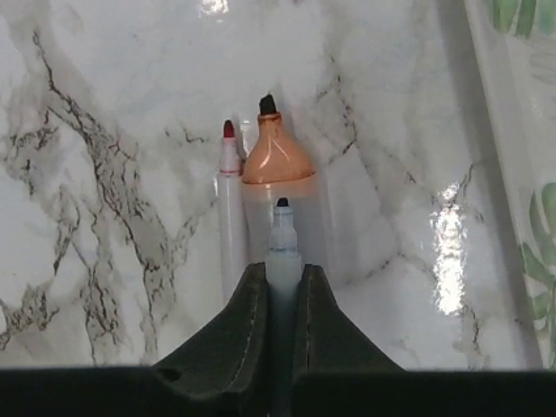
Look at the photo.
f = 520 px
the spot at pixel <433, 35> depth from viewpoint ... 5.8 inches.
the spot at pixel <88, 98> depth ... 6.8 inches.
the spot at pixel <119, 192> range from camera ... 7.1 inches.
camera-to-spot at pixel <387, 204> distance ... 6.5 inches.
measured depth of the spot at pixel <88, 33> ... 6.5 inches.
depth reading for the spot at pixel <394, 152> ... 6.3 inches.
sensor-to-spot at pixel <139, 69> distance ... 6.5 inches.
